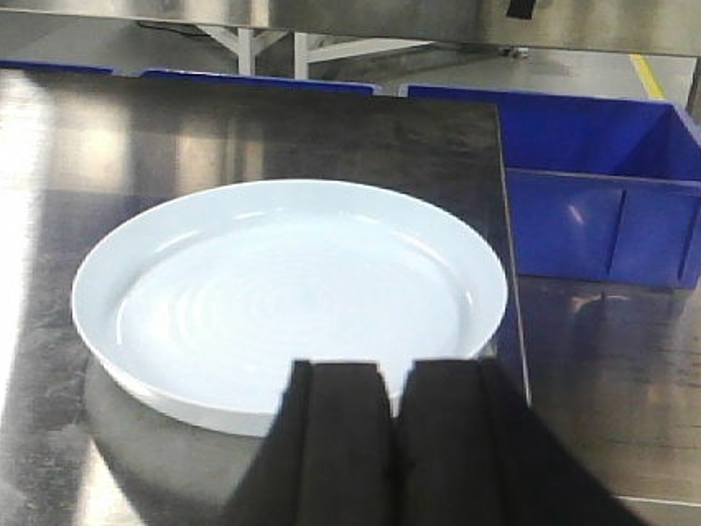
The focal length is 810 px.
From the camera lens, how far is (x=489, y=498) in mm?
87

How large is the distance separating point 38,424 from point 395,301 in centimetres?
15.2

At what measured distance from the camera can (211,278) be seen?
382mm

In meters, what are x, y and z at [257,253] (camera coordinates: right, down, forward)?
(-0.045, -0.005, 0.400)

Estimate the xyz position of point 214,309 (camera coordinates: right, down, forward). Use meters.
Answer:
(-0.059, 0.020, 0.363)

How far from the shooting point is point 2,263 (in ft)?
1.289

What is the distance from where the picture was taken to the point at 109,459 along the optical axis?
0.947ft

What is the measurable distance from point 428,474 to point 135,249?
314mm

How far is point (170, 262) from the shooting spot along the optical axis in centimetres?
39.3

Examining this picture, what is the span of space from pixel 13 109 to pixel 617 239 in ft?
2.570

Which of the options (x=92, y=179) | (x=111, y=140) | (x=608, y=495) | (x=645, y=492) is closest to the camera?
(x=608, y=495)

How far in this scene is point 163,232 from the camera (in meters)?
0.402

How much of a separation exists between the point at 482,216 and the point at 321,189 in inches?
3.60

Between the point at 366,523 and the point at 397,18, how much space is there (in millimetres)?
541

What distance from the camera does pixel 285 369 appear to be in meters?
0.331

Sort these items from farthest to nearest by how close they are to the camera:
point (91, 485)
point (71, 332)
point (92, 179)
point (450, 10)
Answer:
point (450, 10), point (92, 179), point (71, 332), point (91, 485)

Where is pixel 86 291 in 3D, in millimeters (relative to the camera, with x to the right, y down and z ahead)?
(-108, 11, 344)

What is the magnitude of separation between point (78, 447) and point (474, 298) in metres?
0.168

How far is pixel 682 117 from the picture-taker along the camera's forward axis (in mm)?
1212

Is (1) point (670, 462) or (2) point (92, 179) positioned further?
(1) point (670, 462)

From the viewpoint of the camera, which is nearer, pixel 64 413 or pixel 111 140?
pixel 64 413

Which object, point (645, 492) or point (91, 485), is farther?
point (645, 492)

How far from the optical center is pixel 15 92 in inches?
23.43
